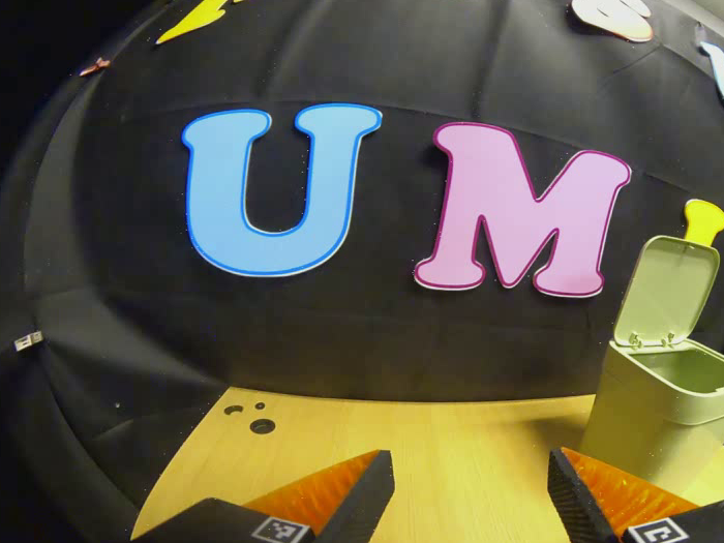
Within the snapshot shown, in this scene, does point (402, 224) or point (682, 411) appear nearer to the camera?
point (682, 411)

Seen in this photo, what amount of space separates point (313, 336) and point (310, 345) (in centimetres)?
2.6

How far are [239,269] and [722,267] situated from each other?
3.299ft

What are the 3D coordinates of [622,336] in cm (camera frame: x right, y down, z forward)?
(36.5, 10.1, 35.6)

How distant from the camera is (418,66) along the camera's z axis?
0.418 m

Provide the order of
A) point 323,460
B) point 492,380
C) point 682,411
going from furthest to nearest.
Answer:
point 492,380 → point 323,460 → point 682,411

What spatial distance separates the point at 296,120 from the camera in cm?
44.7

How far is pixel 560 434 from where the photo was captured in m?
0.478

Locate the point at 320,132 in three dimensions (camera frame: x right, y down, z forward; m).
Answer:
(-0.075, -0.227, 0.448)

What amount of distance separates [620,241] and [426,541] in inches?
24.78

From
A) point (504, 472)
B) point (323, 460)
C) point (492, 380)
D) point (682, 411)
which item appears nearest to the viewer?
point (682, 411)

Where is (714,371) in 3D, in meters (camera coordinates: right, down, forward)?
(0.520, 0.164, 0.262)

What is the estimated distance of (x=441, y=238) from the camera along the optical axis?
48.8 cm

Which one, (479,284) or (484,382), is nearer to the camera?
(479,284)

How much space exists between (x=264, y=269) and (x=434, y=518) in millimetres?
493

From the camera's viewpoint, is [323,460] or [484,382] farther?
[484,382]

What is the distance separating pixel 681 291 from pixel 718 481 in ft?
1.448

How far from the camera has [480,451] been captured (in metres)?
0.476

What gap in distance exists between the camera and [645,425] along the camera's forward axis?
0.239 metres

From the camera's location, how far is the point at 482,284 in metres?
0.514

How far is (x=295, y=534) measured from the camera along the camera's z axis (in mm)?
63

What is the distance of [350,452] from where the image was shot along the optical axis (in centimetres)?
51.0

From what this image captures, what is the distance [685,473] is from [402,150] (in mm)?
667
